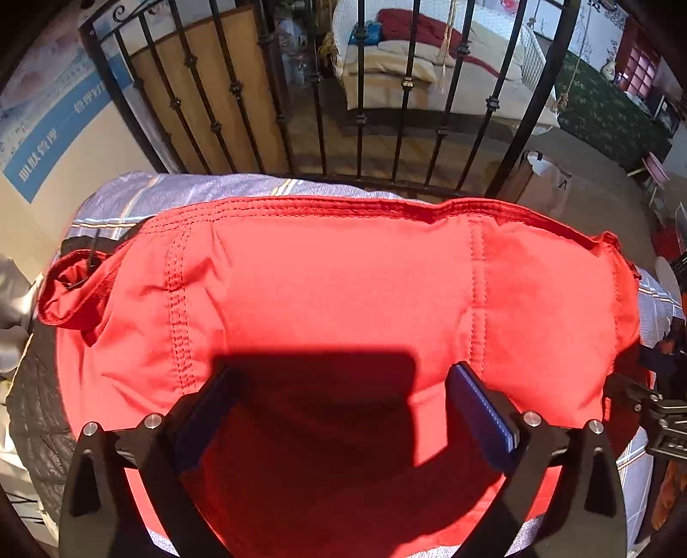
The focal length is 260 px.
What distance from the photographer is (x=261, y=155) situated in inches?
30.83

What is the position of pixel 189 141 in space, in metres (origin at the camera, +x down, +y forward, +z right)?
(-0.534, 0.735, -0.553)

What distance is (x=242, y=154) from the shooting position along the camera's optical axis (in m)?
0.785

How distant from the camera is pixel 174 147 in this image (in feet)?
2.513

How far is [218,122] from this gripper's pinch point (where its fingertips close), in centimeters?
86.3

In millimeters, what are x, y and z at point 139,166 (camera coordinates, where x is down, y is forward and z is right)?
(-497, 756, -825)

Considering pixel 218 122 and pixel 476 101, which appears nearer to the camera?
pixel 218 122

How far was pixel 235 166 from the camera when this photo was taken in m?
0.818

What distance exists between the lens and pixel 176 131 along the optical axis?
695mm

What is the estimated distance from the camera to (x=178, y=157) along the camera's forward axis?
0.810 m

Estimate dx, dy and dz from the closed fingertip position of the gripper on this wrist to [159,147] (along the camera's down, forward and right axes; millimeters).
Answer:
(-615, 642, -748)

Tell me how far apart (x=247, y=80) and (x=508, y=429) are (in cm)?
84.0

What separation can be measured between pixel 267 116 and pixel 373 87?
535mm

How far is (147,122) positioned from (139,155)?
151mm

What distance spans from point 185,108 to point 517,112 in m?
1.428

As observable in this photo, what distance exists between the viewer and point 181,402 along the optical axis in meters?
0.073

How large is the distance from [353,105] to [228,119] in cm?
53.9

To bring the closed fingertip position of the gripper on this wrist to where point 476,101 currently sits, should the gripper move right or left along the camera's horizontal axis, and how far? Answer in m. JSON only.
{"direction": "right", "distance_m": 0.613}

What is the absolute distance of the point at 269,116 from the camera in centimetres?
64.6

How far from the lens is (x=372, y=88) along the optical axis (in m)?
0.873

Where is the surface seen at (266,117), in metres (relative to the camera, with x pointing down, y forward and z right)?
(-0.513, 0.648, -0.224)

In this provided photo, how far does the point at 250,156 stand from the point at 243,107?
0.205 metres
